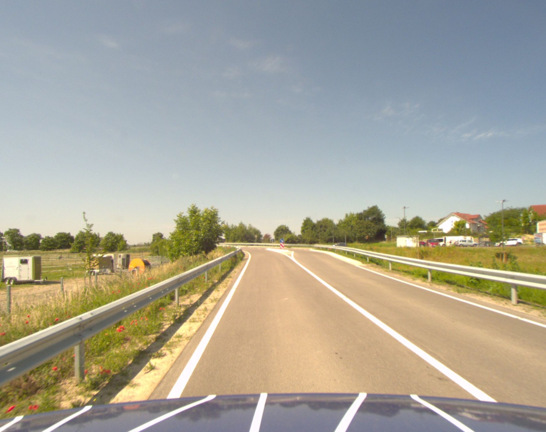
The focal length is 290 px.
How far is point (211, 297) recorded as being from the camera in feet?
28.9

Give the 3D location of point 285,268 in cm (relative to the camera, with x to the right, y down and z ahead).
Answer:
(68, 296, 1623)

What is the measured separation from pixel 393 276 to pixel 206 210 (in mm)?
14457

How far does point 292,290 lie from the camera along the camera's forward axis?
31.1 ft

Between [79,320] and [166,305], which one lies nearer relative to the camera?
[79,320]

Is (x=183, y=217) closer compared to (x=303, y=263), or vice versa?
(x=303, y=263)

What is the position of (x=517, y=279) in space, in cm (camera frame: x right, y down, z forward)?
(582, 153, 706)

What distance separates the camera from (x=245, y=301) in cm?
795

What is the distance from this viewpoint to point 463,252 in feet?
139

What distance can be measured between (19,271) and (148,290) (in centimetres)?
2561

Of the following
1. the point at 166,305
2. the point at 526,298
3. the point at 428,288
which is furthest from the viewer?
the point at 428,288

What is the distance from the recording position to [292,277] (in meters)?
12.6

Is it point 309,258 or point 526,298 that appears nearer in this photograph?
point 526,298

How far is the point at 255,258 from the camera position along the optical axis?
84.2ft

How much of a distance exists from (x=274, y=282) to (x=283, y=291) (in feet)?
6.48

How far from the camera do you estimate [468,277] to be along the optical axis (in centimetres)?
890

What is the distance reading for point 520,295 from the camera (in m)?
7.95

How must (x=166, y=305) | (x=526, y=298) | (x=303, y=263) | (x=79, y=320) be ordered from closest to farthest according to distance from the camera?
(x=79, y=320) < (x=166, y=305) < (x=526, y=298) < (x=303, y=263)

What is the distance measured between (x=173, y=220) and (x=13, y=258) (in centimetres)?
1722

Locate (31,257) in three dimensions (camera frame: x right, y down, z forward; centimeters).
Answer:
(-2202, 369, 2561)

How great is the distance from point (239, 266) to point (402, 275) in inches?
377

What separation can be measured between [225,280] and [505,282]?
31.4 ft

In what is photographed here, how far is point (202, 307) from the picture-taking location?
24.3 ft
